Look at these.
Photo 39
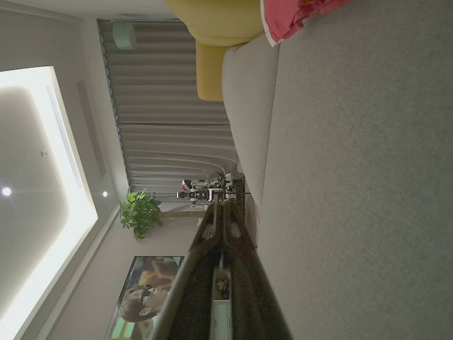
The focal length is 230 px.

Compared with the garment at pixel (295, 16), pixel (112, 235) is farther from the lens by 11.5 ft.
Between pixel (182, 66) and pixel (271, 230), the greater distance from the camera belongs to pixel (182, 66).
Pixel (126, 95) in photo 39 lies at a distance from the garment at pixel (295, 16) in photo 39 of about 13.4 ft.
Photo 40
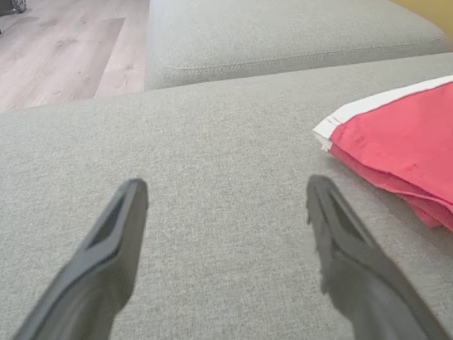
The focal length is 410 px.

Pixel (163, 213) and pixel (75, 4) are 10.0 ft apart.
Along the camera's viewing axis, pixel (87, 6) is 9.0 ft out.
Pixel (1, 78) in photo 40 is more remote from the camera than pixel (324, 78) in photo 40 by 3.9 ft.
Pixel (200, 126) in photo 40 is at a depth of 1.3 ft.
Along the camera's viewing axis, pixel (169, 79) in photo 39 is 12.2 ft out.
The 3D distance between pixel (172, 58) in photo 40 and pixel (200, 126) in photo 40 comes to 1.1 ft.
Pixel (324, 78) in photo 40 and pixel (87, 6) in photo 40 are 8.9 ft apart.
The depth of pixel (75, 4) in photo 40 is 9.4 ft.
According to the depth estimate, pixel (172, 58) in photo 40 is 2.3 ft from the camera.
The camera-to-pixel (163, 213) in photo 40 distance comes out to 1.0 ft.
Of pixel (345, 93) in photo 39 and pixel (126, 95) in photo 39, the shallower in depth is pixel (345, 93) in photo 39.
